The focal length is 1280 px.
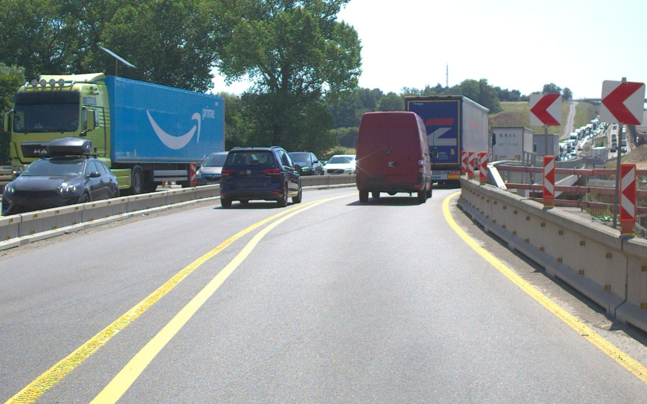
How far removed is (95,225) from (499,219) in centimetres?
778

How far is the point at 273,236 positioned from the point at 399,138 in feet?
44.4

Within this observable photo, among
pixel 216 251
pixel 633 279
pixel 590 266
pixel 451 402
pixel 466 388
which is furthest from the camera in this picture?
pixel 216 251

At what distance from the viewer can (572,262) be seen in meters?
15.9

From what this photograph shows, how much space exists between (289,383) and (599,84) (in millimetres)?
7505

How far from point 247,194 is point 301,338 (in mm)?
22565

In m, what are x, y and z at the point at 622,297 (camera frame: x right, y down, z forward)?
(2.97, 0.94, 12.82)

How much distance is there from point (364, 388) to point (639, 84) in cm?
784

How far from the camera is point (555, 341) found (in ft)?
36.7

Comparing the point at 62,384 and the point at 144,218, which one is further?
the point at 144,218

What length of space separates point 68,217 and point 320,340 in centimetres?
1264

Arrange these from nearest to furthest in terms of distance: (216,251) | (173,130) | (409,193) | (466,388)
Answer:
(466,388) → (216,251) → (409,193) → (173,130)

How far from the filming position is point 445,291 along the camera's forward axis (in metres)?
14.9

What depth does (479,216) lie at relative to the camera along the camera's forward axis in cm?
3029

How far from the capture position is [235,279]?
52.1 feet

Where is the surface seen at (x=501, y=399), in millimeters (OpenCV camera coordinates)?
(1192, 1318, 8632)

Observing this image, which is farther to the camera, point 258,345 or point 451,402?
point 258,345

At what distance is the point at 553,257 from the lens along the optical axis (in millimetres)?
17339

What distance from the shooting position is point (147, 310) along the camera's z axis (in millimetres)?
12702

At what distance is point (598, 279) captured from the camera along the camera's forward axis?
14.3 metres

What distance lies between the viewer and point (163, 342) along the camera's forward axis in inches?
420

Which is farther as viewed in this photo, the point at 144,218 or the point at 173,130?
the point at 173,130

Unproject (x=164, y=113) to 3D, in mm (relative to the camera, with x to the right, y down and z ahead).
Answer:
(-5770, -3186, 46488)
